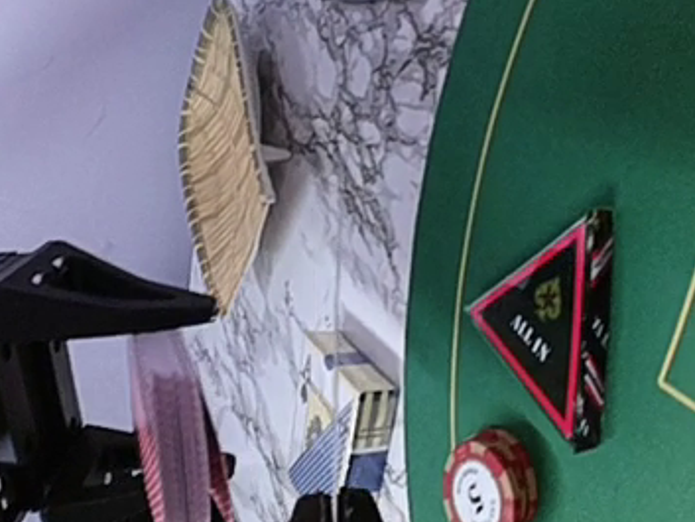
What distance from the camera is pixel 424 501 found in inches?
10.66

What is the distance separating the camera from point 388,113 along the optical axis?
12.00 inches

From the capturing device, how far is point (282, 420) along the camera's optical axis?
1.405 ft

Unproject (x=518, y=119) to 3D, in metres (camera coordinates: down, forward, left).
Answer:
(-0.047, 0.219, -0.058)

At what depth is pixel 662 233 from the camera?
165 millimetres

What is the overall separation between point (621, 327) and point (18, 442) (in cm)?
20.4

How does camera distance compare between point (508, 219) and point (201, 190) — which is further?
point (201, 190)

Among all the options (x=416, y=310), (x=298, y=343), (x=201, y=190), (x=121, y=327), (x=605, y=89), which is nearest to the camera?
(x=605, y=89)

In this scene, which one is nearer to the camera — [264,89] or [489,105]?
[489,105]

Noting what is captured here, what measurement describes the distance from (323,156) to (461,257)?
143mm

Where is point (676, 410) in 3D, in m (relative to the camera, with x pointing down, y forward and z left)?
(0.041, 0.160, -0.085)

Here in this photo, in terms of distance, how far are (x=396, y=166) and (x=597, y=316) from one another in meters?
0.139

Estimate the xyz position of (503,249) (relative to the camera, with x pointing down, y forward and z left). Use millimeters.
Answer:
(-4, 228, -53)

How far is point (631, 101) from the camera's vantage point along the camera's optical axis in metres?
0.173

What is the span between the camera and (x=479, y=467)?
216 mm

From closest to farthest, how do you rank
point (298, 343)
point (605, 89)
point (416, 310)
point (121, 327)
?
point (605, 89) < point (121, 327) < point (416, 310) < point (298, 343)

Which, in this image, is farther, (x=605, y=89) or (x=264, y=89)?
(x=264, y=89)

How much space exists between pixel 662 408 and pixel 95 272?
202mm

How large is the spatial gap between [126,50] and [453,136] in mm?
431

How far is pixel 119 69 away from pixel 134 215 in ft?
0.497

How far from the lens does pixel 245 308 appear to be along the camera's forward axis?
1.647 ft

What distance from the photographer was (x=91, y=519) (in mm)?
235

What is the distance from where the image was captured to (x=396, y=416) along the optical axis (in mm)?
297
